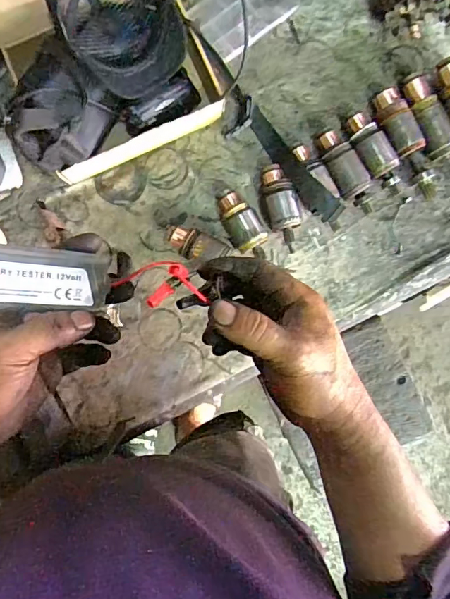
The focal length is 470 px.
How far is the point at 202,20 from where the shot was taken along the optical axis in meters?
0.751

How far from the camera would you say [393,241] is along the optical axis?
30.50 inches

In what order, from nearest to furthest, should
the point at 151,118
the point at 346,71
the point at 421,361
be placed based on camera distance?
1. the point at 151,118
2. the point at 346,71
3. the point at 421,361

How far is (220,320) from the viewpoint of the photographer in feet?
0.990

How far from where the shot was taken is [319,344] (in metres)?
0.311

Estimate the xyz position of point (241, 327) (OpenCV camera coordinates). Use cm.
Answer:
(1.0, 1.8, 29.9)

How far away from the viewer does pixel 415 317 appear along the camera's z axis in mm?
1268

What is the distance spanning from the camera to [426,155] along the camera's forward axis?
2.517 feet

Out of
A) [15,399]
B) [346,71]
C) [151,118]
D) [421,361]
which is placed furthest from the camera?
[421,361]

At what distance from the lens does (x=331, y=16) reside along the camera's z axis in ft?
2.553

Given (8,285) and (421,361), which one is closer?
(8,285)

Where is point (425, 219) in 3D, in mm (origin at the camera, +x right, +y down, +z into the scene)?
(334, -133, 786)

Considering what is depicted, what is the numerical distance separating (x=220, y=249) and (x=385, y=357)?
35.4 cm

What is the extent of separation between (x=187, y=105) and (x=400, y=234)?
0.401 m

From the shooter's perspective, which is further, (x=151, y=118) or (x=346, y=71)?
(x=346, y=71)

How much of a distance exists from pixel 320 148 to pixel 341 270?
0.653 ft

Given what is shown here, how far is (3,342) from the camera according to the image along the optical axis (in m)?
0.292

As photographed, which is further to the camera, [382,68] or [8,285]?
[382,68]

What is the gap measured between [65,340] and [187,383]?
45.1 cm

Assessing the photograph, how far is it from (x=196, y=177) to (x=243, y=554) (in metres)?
0.604

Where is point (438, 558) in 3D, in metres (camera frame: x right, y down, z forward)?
(0.139, 0.168, 0.307)

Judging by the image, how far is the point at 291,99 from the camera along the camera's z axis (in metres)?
0.768

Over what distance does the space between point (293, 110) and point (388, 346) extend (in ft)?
1.434
